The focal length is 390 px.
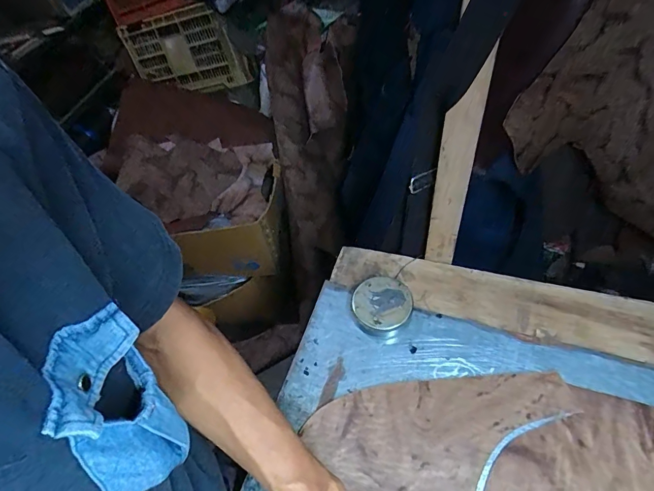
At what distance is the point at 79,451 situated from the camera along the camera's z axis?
197mm

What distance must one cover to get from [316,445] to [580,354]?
31.7 centimetres

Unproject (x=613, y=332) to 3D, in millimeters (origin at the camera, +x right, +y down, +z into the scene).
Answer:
(344, 104, 467)

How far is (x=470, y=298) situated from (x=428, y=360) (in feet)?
0.360

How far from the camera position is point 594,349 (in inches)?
17.74

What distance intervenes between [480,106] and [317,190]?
3.190 feet

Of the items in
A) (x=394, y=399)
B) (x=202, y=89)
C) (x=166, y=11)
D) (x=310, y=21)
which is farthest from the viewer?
(x=202, y=89)

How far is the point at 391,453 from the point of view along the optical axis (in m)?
0.400

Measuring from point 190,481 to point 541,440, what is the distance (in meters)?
0.340

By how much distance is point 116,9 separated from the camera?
1501 mm

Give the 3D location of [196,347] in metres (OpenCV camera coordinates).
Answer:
(-0.115, 0.090, 0.344)

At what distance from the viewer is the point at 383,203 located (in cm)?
138.0

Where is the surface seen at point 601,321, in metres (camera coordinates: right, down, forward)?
(0.336, 0.093, 0.476)

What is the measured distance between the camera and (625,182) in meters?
1.145

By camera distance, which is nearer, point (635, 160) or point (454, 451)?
point (454, 451)

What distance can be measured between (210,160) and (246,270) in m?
0.447

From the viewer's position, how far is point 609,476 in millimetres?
373

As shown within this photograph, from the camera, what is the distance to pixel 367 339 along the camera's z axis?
1.598ft

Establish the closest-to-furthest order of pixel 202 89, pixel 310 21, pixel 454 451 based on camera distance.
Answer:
pixel 454 451 → pixel 310 21 → pixel 202 89

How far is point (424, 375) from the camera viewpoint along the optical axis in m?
0.453

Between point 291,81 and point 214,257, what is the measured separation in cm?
65.0

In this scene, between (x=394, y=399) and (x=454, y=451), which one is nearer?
(x=454, y=451)

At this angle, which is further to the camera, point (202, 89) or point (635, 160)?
point (202, 89)
